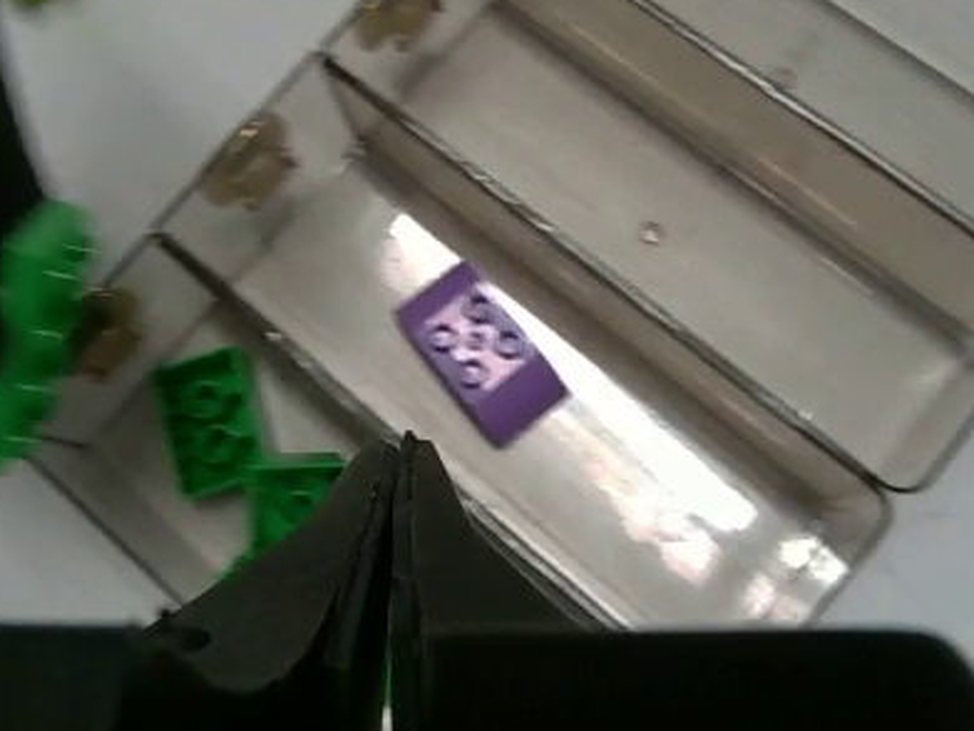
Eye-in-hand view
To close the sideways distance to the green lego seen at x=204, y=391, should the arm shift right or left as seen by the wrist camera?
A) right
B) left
B)
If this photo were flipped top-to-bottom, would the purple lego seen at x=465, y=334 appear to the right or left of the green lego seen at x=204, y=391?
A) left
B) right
B)
